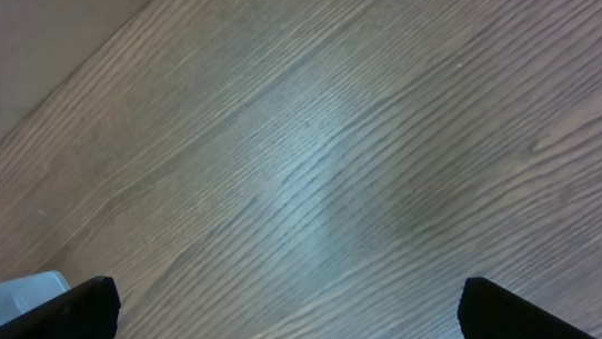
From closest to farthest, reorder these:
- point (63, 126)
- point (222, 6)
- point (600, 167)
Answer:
1. point (600, 167)
2. point (222, 6)
3. point (63, 126)

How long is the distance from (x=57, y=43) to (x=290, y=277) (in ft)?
1.159

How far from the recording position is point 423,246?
0.361 meters

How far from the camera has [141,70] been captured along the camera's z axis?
16.00 inches

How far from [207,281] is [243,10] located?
0.987 feet

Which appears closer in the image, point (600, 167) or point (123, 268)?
point (600, 167)

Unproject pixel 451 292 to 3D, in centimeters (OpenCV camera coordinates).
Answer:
(14.6, 12.0, 35.7)

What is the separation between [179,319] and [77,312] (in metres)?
0.367

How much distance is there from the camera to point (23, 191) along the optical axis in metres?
0.435

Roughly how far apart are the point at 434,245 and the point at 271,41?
26.7cm

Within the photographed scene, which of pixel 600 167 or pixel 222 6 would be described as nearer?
pixel 600 167

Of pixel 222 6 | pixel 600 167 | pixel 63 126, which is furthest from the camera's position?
pixel 63 126

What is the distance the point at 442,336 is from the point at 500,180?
0.161 m

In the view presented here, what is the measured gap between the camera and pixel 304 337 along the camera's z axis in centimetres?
38.1

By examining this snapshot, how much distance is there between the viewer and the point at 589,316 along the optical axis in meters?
0.339

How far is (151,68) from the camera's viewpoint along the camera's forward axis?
1.326ft

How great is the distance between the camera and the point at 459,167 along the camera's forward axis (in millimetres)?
355

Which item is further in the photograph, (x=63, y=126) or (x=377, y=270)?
(x=63, y=126)

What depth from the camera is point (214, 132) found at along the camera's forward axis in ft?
1.291

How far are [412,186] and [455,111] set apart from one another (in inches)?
3.25

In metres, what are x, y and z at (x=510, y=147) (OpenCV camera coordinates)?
(0.197, -0.021, 0.347)

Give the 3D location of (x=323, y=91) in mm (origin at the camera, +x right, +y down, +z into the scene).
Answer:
(23, -80, 374)

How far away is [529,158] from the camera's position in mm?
344
